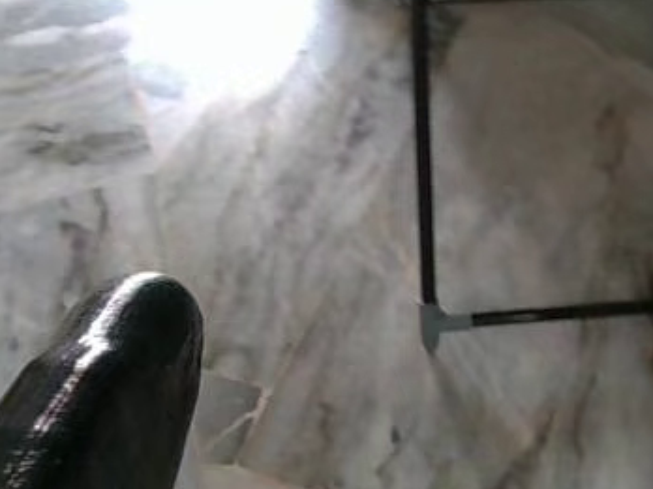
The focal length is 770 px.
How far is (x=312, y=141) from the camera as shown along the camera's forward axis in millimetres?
1095

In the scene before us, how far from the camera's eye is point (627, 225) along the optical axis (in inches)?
37.39

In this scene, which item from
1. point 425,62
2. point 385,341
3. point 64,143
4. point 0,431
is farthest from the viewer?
point 64,143

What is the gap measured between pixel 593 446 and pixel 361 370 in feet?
0.873

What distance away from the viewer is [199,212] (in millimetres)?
1025

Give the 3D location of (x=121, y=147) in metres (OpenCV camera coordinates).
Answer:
(-0.290, -0.138, 1.122)

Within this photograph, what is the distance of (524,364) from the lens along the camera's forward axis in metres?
0.838

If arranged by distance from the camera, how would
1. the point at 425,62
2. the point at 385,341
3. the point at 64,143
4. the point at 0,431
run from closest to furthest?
the point at 0,431 < the point at 425,62 < the point at 385,341 < the point at 64,143

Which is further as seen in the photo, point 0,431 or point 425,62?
point 425,62

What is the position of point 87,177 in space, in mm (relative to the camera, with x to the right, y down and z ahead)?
(-327, -92, 1088)

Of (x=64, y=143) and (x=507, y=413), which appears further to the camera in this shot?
(x=64, y=143)

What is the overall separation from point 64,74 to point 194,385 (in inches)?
48.74

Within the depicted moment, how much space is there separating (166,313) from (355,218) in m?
0.910

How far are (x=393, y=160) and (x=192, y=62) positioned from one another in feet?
1.274

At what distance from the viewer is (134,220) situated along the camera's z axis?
1028 millimetres

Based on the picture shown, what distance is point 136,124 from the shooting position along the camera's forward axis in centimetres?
115.2

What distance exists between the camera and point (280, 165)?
1.070 metres

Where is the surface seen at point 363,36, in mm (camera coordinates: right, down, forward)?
(62, -337, 1242)

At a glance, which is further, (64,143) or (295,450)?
(64,143)

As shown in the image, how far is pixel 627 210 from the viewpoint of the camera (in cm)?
96.5

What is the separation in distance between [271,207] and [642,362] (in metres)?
0.507

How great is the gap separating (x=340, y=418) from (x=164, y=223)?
0.370m

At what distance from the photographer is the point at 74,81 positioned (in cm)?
122.9
